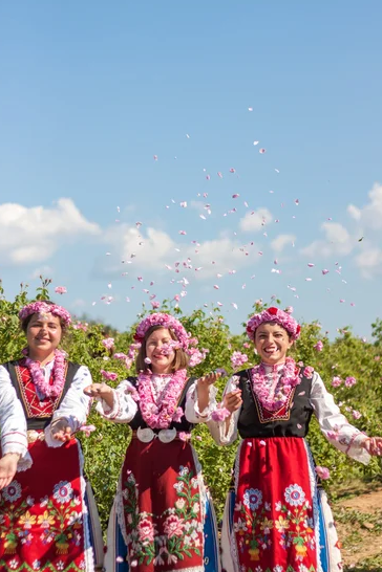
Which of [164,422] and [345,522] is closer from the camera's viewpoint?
[164,422]

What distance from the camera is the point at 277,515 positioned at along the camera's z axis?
5265 millimetres

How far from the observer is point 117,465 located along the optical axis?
307 inches

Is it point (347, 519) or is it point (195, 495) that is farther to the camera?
point (347, 519)

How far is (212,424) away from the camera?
5472mm

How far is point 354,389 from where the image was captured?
14.4 metres

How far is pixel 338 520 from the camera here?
1146 cm

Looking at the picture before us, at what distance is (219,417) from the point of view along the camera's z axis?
5142 millimetres

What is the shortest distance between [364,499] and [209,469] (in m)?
5.45

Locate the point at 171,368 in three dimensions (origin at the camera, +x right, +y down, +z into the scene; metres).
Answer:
(-0.14, 0.59, 5.70)

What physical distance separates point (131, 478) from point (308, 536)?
124 centimetres

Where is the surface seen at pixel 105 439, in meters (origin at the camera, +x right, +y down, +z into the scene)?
(-0.84, 1.51, 7.78)

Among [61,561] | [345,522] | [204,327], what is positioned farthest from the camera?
[345,522]

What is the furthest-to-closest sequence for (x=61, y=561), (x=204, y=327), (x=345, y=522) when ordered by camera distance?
(x=345, y=522)
(x=204, y=327)
(x=61, y=561)

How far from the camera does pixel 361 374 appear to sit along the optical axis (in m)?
15.3

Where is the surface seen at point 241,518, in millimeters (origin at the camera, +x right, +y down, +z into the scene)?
(341, 1560, 5326)

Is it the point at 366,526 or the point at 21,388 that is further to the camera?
the point at 366,526

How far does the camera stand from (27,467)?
5263mm

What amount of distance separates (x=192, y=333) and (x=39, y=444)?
14.4 feet

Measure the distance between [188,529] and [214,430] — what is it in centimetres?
68

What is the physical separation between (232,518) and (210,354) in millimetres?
4130

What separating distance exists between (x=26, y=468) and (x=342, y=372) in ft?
29.1

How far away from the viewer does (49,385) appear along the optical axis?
5.44 m
